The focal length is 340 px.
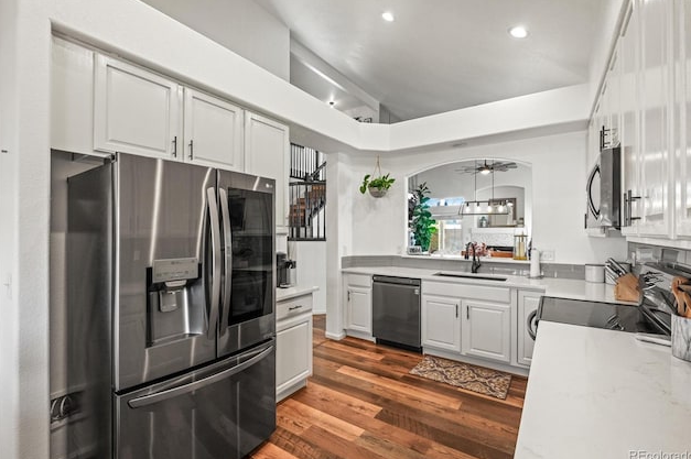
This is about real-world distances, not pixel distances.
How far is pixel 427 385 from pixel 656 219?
2.46 m

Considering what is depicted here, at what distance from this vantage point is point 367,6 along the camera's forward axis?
118 inches

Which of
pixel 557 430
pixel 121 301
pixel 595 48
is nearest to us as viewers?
pixel 557 430

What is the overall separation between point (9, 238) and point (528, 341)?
3.79 metres

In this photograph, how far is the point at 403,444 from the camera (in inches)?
87.4

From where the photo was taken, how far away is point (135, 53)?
1.94 meters

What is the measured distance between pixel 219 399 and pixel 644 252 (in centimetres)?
298

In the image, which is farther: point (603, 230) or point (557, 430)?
point (603, 230)

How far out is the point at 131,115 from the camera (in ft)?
6.46

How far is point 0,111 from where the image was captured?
1.62 metres

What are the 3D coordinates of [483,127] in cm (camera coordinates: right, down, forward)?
(148, -110, 360)

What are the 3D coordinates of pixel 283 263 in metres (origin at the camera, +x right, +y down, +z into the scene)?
(-0.56, 0.31, 3.06)

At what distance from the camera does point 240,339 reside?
1989 mm

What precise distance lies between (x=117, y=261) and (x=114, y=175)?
1.26 feet

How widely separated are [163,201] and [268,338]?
1.10 metres

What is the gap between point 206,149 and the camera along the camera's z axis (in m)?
2.38

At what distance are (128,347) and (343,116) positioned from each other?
3.16 meters

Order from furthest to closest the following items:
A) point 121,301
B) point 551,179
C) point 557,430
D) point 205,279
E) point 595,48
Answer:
point 551,179 → point 595,48 → point 205,279 → point 121,301 → point 557,430

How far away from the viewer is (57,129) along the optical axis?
170 centimetres

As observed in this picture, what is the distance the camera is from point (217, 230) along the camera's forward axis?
5.96 feet

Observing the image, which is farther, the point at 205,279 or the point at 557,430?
the point at 205,279

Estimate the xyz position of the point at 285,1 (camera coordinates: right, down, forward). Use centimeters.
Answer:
(-57, -216, 320)

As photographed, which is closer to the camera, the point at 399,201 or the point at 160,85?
the point at 160,85
